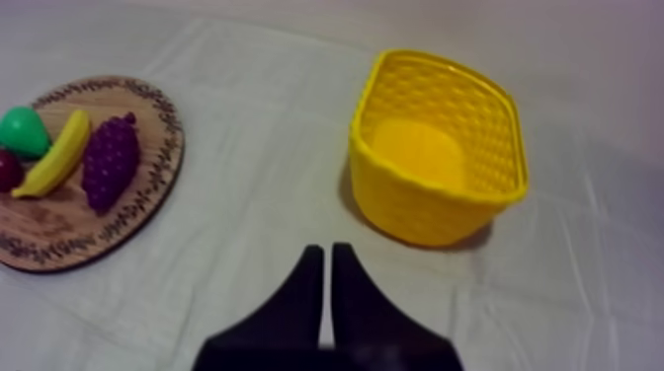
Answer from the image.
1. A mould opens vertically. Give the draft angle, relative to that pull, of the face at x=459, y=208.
4 deg.
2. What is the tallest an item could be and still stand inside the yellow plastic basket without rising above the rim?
10.6 cm.
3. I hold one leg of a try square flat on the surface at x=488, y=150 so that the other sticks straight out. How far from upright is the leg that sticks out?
74 deg.
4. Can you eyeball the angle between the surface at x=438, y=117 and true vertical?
14 deg.
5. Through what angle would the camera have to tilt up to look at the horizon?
51 deg.
